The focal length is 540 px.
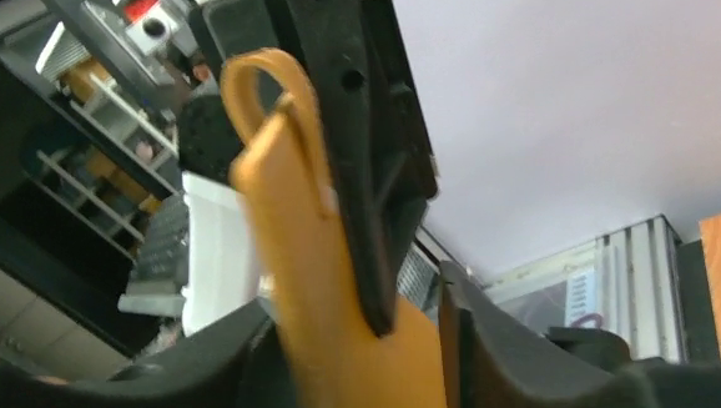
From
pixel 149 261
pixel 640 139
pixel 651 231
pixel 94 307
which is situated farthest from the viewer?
pixel 94 307

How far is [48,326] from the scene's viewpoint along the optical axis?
388.5 centimetres

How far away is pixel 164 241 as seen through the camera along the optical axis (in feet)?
2.45

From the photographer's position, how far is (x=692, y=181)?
598 mm

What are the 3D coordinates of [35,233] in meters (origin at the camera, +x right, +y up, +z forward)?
(-2.330, -0.215, 4.022)

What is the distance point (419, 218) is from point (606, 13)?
1.383ft

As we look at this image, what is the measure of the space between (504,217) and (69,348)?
159.97 inches

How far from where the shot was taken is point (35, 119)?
4339mm

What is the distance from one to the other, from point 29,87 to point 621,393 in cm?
494.3

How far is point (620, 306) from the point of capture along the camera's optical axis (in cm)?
59.1

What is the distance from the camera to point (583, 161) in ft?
2.08

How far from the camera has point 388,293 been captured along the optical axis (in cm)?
15.7

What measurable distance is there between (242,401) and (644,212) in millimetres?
683

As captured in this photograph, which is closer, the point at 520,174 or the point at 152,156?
the point at 520,174

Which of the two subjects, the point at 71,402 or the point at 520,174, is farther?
the point at 520,174

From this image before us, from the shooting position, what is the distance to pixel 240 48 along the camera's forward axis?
0.600 ft

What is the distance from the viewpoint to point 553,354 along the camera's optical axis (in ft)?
0.27

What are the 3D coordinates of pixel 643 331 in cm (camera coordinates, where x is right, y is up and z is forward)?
(30.0, -13.5, 54.6)

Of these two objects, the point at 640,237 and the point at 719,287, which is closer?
the point at 719,287

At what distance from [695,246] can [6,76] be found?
16.147 feet

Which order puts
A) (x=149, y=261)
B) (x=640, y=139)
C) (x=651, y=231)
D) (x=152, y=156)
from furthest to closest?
(x=152, y=156)
(x=149, y=261)
(x=651, y=231)
(x=640, y=139)

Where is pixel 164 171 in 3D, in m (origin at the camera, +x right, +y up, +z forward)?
(-1.541, 0.257, 4.356)

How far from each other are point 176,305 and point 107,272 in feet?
13.37
